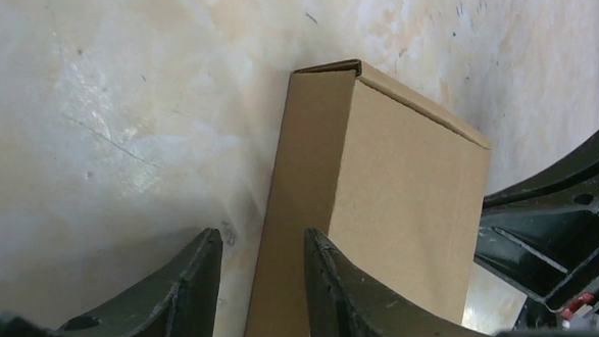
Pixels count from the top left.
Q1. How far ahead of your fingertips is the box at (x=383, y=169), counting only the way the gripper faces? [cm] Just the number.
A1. 3.1

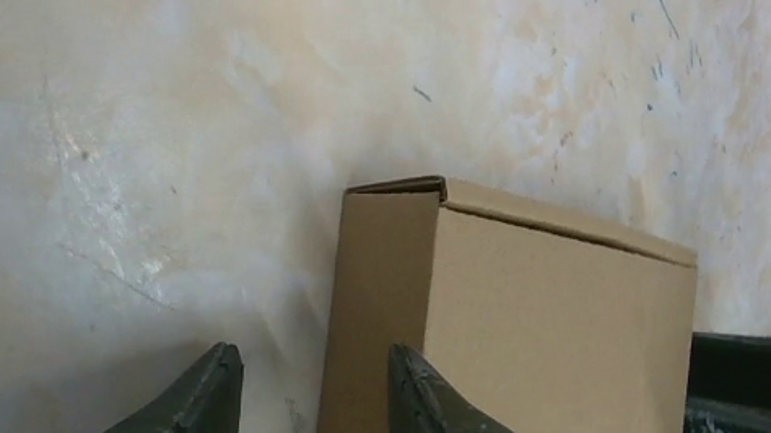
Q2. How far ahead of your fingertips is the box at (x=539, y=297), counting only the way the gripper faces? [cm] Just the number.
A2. 2.8

